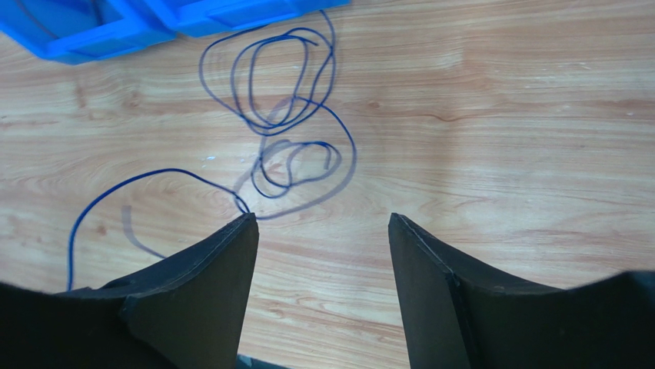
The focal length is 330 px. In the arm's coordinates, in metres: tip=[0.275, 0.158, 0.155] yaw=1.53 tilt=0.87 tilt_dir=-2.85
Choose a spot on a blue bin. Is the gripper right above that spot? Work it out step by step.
Blue bin: at (44, 31)
Going straight down, the gripper lands at: (385, 191)
Gap right in the picture ≈ -0.333 m
Gap up in the picture ≈ 0.159 m
Picture right, in the arm's axes = (cos(yaw), sin(yaw)) = (cos(1.53), sin(1.53)) = (0.041, 0.999)
Picture up, in the arm's axes = (-sin(yaw), cos(yaw)) = (-0.999, 0.041)
Move = gap right × picture right + gap up × picture up = -0.333 × (0.041, 0.999) + 0.159 × (-0.999, 0.041) = (-0.172, -0.326) m
Goal = tip + move = (0.275, 0.158) + (-0.172, -0.326) = (0.103, -0.168) m
Distance to move = √((-0.172)² + (-0.326)²) = 0.369 m
Lined up (within 0.02 m)? 0.369 ≥ 0.02, so no
